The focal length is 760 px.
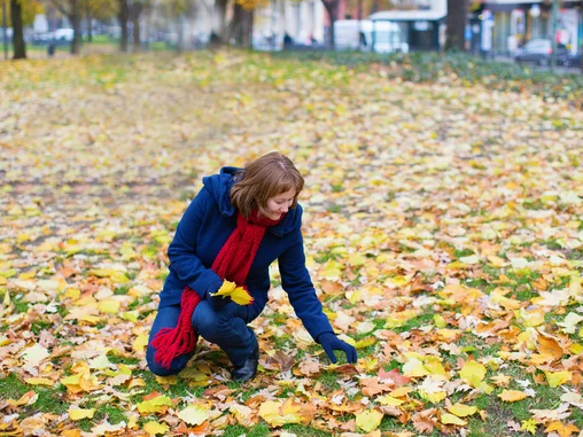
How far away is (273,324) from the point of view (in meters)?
4.57

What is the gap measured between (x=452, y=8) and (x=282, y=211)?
52.2ft

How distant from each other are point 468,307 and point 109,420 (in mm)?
2170

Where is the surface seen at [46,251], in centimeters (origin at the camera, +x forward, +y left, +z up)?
(619, 199, -27)

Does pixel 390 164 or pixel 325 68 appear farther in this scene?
pixel 325 68

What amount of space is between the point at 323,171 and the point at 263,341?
15.2ft

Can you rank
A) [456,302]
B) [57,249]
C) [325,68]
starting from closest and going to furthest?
1. [456,302]
2. [57,249]
3. [325,68]

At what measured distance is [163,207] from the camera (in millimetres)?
7784

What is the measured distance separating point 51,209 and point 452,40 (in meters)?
12.9

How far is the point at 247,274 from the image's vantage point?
3716 millimetres

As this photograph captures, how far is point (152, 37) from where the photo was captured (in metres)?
64.0

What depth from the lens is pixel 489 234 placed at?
5.86 meters

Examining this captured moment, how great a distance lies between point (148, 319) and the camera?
472 centimetres

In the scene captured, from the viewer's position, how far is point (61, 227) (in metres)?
7.02

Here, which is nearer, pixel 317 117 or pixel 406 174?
pixel 406 174

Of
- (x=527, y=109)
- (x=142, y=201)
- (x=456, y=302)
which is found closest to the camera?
(x=456, y=302)

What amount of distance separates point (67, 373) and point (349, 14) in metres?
46.7

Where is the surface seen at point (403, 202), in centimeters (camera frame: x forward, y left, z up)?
(718, -106, 15)

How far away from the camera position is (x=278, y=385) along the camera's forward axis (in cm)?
372

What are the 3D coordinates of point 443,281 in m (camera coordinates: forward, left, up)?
(5.01, -1.00, -0.42)

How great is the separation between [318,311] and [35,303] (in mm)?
2162

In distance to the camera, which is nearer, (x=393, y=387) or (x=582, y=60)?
(x=393, y=387)

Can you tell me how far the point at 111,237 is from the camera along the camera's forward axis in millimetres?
6607
